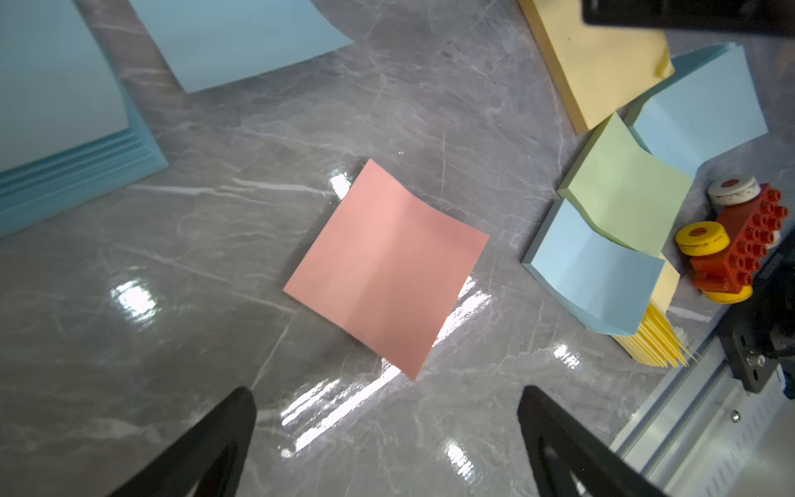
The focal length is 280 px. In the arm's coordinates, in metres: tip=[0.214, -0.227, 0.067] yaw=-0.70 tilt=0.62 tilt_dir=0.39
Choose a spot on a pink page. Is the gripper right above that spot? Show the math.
Pink page: at (385, 268)
Going straight down, the gripper lands at: (355, 353)
Error right in the image ≈ 0.014 m
Error up in the image ≈ 0.042 m
Image right, in the arm's axes = (cos(yaw), sin(yaw)) = (cos(-0.70), sin(-0.70)) = (0.765, -0.644)
Image up, in the arm's axes = (-sin(yaw), cos(yaw)) = (0.644, 0.765)
Move = error right × image right + error up × image up = 0.014 × (0.765, -0.644) + 0.042 × (0.644, 0.765) = (0.038, 0.023) m
Target = tip + move = (0.214, -0.227) + (0.038, 0.023) = (0.252, -0.204) m
Length of the move = √(0.038² + 0.023²) = 0.044 m
Lined up (within 0.02 m)? 0.044 ≥ 0.02, so no
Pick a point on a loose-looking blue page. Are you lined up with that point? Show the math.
Loose-looking blue page: at (600, 276)
Going straight down, the gripper lands at: (355, 353)
Error right in the image ≈ 0.163 m
Error up in the image ≈ 0.036 m
Image right, in the arm's axes = (cos(yaw), sin(yaw)) = (cos(-0.70), sin(-0.70)) = (0.765, -0.644)
Image up, in the arm's axes = (-sin(yaw), cos(yaw)) = (0.644, 0.765)
Move = error right × image right + error up × image up = 0.163 × (0.765, -0.644) + 0.036 × (0.644, 0.765) = (0.148, -0.077) m
Target = tip + move = (0.214, -0.227) + (0.148, -0.077) = (0.362, -0.304) m
Length of the move = √(0.148² + (-0.077)²) = 0.167 m
Lined up (within 0.02 m)? 0.167 ≥ 0.02, so no
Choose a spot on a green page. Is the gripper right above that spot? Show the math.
Green page: at (625, 190)
Going straight down, the gripper lands at: (355, 353)
Error right in the image ≈ 0.195 m
Error up in the image ≈ 0.094 m
Image right, in the arm's axes = (cos(yaw), sin(yaw)) = (cos(-0.70), sin(-0.70)) = (0.765, -0.644)
Image up, in the arm's axes = (-sin(yaw), cos(yaw)) = (0.644, 0.765)
Move = error right × image right + error up × image up = 0.195 × (0.765, -0.644) + 0.094 × (0.644, 0.765) = (0.210, -0.054) m
Target = tip + move = (0.214, -0.227) + (0.210, -0.054) = (0.424, -0.281) m
Length of the move = √(0.210² + (-0.054)²) = 0.217 m
Lined up (within 0.02 m)? 0.217 ≥ 0.02, so no
